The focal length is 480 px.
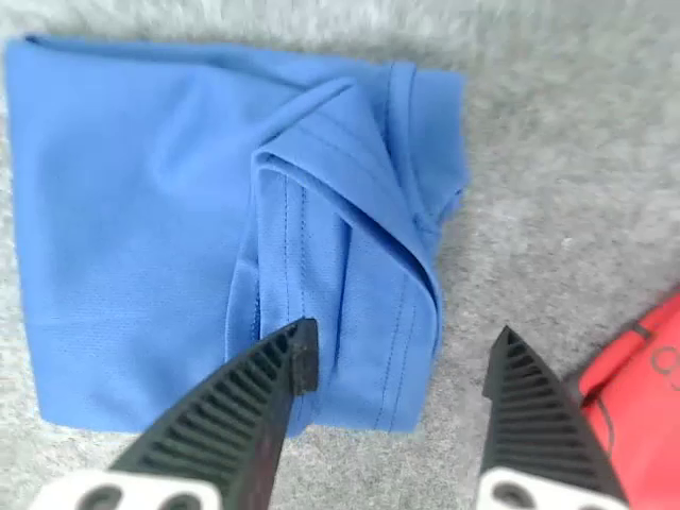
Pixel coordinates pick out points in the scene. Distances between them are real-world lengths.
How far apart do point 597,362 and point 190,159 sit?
0.196 meters

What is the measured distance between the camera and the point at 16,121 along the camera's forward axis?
0.593 feet

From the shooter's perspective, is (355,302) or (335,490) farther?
(335,490)

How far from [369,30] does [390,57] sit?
1.3 cm

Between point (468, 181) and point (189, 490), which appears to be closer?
point (189, 490)

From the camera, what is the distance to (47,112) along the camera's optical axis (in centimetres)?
17.9

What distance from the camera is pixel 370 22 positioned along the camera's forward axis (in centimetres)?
18.3

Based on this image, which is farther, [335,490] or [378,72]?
[335,490]

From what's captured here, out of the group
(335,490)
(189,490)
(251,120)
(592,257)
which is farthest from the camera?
(335,490)

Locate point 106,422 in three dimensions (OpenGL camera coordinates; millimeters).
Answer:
(-104, -71, -205)

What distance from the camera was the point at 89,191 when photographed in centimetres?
17.9

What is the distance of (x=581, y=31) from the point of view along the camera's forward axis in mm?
184

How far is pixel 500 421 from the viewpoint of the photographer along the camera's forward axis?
93 millimetres

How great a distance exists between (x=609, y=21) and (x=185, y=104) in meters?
0.164

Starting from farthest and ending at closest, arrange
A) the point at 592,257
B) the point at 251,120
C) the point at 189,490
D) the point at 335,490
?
the point at 335,490 → the point at 592,257 → the point at 251,120 → the point at 189,490

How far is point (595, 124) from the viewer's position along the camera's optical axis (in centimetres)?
19.5

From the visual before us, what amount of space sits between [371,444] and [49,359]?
0.149 m

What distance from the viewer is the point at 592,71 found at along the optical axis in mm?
189

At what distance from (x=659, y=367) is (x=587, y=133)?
0.102 meters

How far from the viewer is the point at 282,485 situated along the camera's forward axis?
243 mm

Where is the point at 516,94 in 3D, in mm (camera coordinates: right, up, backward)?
(66, 64, -191)

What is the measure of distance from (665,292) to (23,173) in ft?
0.894

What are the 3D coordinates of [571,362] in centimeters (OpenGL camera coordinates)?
(10.4, -5.0, -22.6)
